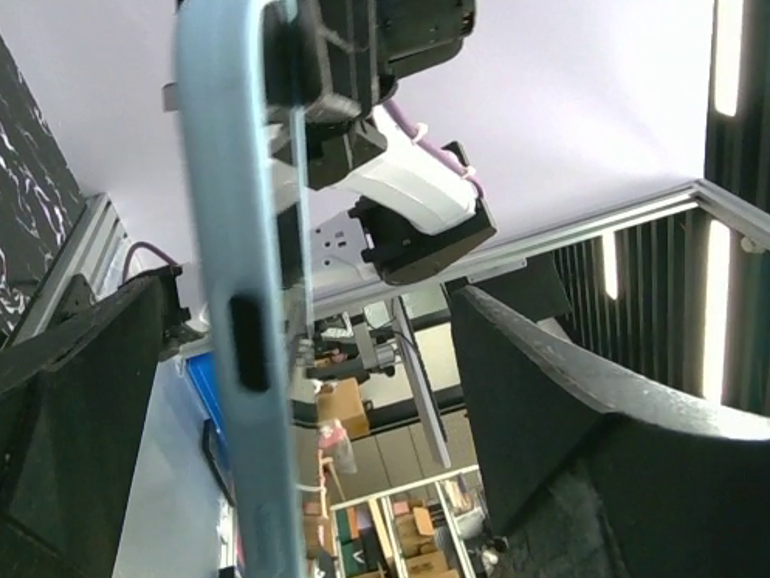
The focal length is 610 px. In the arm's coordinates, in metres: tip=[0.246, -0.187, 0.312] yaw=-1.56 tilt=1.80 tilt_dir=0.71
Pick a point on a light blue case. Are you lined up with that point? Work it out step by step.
Light blue case: pixel (219, 19)
Going straight down, the gripper lands: left of the image
Error right in the image ≈ -0.056 m, ignoring height (the point only appears right of the landing spot because of the viewpoint)
Error up in the image ≈ -0.060 m
Image right, in the arm's axes = (cos(yaw), sin(yaw)) = (cos(-1.56), sin(-1.56)) = (0.011, -1.000)
Image up, in the arm's axes = (-sin(yaw), cos(yaw)) = (1.000, 0.011)
Move = error right × image right + error up × image up = -0.056 × (0.011, -1.000) + (-0.060) × (1.000, 0.011) = (-0.061, 0.055) m
Goal = tip + move = (0.246, -0.187) + (-0.061, 0.055) = (0.185, -0.132) m
Length of the move = √((-0.061)² + 0.055²) = 0.082 m
Lined up (within 0.02 m)? 0.082 ≥ 0.02, so no
